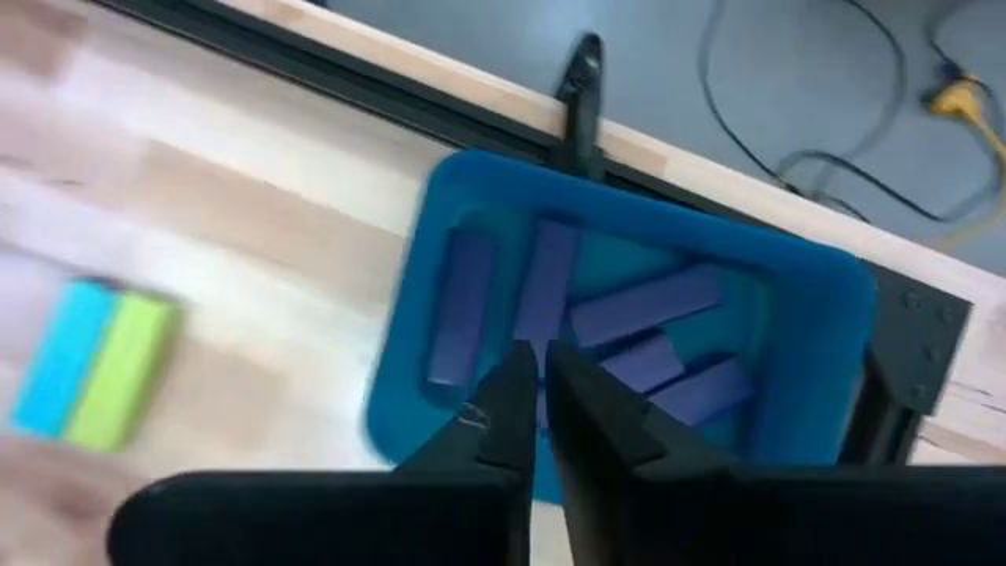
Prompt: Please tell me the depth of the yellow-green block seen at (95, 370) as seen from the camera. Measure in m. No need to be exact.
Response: 0.23m.

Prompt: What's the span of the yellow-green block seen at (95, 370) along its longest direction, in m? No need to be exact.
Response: 0.07m.

